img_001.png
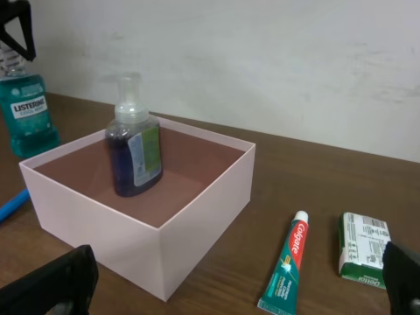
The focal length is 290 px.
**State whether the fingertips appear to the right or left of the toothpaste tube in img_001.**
left

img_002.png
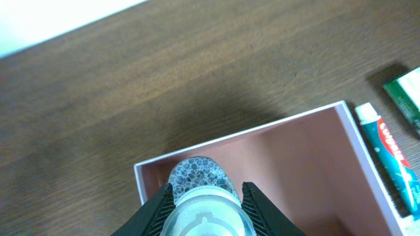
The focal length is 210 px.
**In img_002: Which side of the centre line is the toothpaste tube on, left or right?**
right

